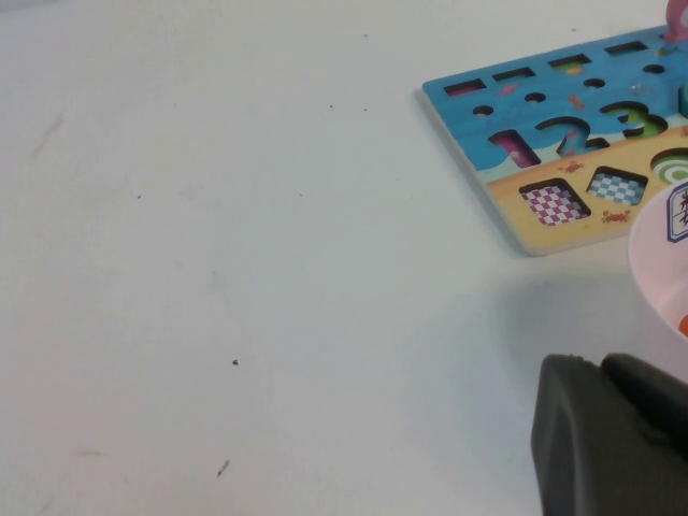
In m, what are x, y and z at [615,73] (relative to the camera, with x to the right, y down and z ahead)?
(0.185, -0.131, 0.454)

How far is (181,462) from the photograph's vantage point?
0.283m

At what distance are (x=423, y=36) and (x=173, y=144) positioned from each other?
222mm

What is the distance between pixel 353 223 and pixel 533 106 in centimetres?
15.3

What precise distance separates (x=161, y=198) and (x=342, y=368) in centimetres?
18.5

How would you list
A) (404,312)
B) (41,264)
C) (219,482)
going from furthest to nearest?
(41,264) > (404,312) > (219,482)

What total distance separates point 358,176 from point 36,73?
31.9 centimetres

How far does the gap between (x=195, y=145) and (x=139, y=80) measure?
115 millimetres

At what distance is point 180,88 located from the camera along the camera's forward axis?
0.514m

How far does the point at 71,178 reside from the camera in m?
0.445

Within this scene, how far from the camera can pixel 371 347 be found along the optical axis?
315mm

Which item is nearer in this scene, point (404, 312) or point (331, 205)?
point (404, 312)

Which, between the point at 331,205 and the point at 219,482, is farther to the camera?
the point at 331,205

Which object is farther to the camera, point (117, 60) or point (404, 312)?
point (117, 60)

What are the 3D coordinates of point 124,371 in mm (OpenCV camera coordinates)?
(-109, 53, 323)

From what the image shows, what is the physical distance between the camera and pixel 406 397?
0.292 m

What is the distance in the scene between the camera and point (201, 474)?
27.8 cm

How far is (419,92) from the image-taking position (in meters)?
0.474

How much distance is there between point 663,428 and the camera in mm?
91

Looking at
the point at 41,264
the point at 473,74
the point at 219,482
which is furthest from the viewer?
the point at 473,74

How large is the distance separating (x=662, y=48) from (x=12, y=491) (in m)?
0.484

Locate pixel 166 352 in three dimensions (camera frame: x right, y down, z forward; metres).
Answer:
(-0.090, 0.044, 0.329)

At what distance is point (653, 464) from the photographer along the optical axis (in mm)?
81
